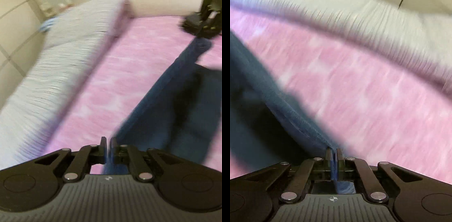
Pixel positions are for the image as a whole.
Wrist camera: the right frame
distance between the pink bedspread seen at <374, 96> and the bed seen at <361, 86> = 5 cm
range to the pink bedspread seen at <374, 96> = 46 cm
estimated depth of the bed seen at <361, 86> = 47 cm
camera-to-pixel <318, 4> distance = 54 cm
